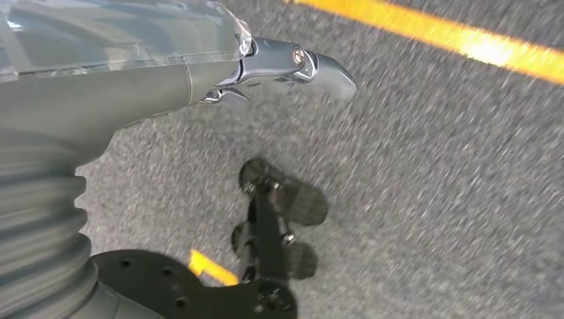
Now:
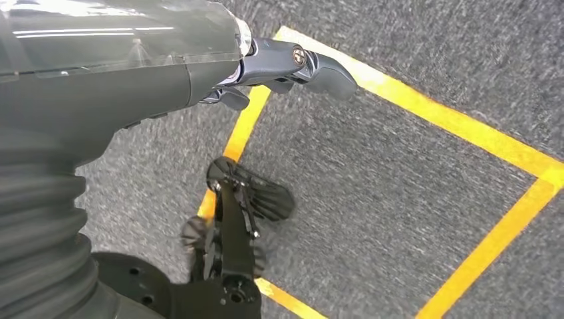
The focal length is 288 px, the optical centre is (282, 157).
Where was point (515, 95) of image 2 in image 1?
out of view
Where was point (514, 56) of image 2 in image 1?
out of view
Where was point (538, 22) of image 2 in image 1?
out of view
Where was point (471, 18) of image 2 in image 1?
out of view
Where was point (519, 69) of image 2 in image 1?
out of view
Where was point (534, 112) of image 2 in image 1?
out of view
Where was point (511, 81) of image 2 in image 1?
out of view
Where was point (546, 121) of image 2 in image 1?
out of view
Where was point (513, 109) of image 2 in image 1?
out of view
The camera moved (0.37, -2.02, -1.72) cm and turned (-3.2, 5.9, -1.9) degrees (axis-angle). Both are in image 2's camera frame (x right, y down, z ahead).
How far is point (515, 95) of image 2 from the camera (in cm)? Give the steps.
In image 1: out of view, so can't triangulate
Estimated depth ≈ 30.3 cm
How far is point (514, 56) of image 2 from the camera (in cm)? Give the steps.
In image 1: out of view, so can't triangulate
Estimated depth ≈ 29.9 cm
